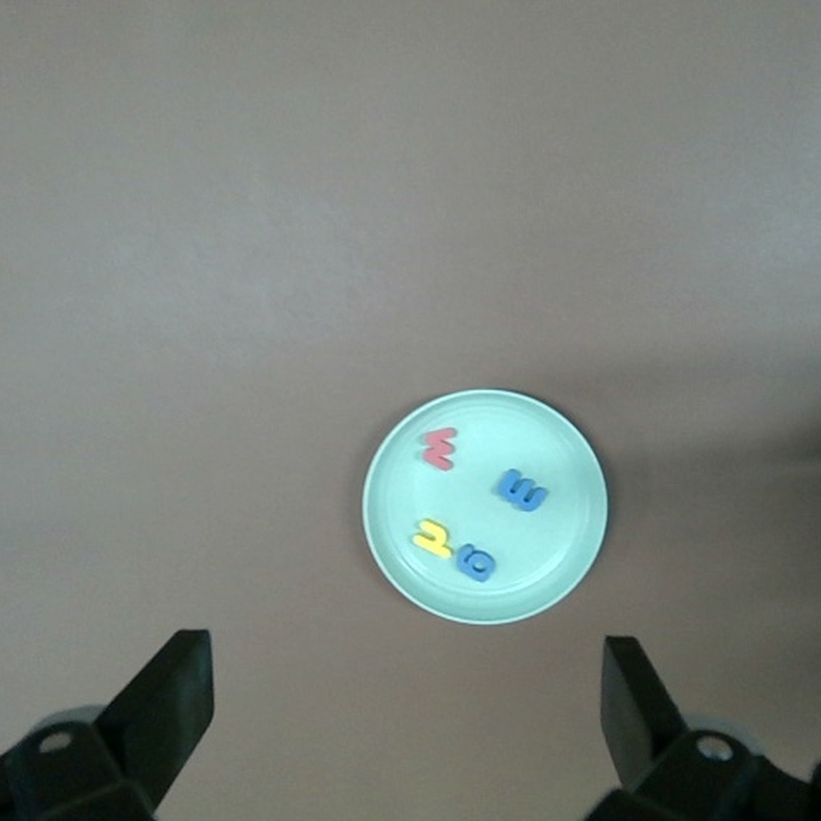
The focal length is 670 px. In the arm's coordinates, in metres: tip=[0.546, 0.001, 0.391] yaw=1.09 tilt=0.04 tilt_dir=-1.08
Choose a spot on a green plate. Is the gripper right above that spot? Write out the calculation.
Green plate: pixel (558, 462)
Where the gripper would land: (450, 435)
Error right in the image ≈ 0.090 m
Error up in the image ≈ -0.025 m
Image right, in the arm's axes = (cos(yaw), sin(yaw)) = (cos(1.09), sin(1.09)) = (0.462, 0.887)
Image up, in the arm's axes = (-sin(yaw), cos(yaw)) = (-0.887, 0.462)
Move = error right * image right + error up * image up = 0.090 * (0.462, 0.887) + (-0.025) * (-0.887, 0.462) = (0.064, 0.068) m
New position = tip + move = (0.546, 0.001) + (0.064, 0.068) = (0.610, 0.069) m
Distance to move = sqrt(0.064^2 + 0.068^2) = 0.093 m
Lined up (within 0.02 m)? 0.093 >= 0.02, so no
